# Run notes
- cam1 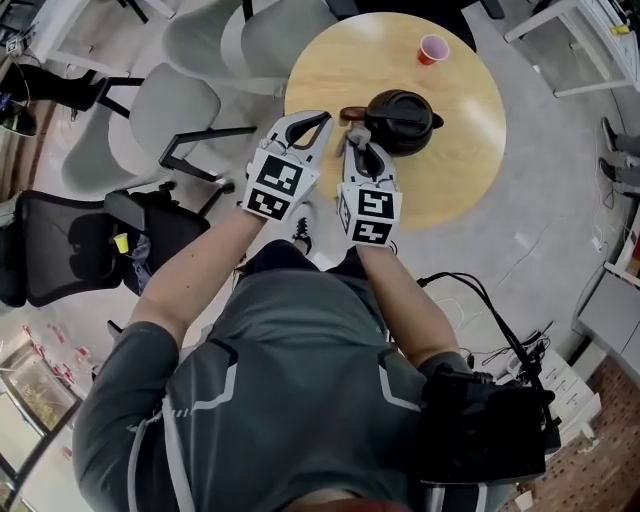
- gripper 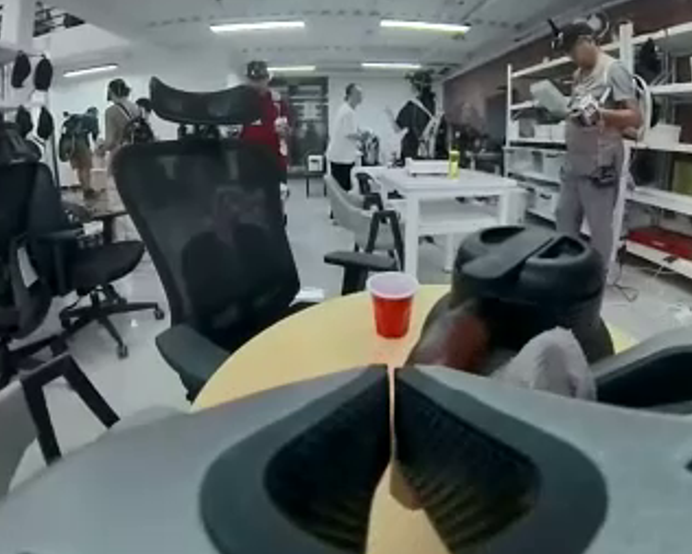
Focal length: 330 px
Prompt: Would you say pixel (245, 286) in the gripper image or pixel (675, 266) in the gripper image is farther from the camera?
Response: The more distant is pixel (675, 266) in the gripper image.

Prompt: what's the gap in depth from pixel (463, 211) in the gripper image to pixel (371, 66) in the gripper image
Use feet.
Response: It's 9.3 ft farther away.

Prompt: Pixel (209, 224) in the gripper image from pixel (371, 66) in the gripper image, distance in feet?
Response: It's about 16.2 ft.

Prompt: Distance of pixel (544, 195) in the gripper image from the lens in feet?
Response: The depth is 10.3 ft.

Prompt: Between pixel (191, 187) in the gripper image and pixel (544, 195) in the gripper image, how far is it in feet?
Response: ~11.5 ft

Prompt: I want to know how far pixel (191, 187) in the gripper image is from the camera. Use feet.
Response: About 2.8 ft.

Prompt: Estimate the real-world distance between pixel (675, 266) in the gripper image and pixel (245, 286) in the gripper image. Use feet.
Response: Roughly 9.0 ft in a straight line.

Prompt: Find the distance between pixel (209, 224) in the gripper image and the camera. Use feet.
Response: It's about 2.9 ft away.

